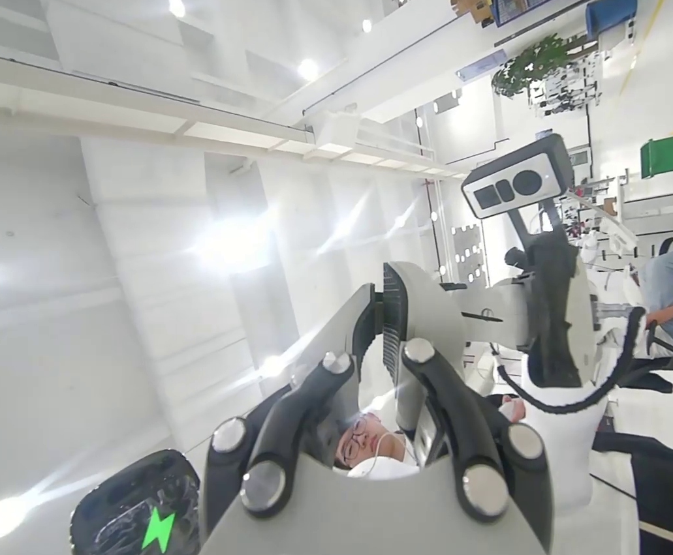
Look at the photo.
* **depth at the spot at pixel (x=576, y=23):** 3.43 metres
* **3D distance between the spot at pixel (x=332, y=210) and the spot at pixel (x=71, y=65):** 3.69 metres
* **range to the spot at pixel (x=71, y=65):** 3.68 metres
* **the spot at pixel (x=318, y=294) ↔ the spot at pixel (x=576, y=23) distance:** 5.44 metres
* **the spot at pixel (x=250, y=244) to the spot at pixel (x=672, y=111) depth separation:** 2.79 metres
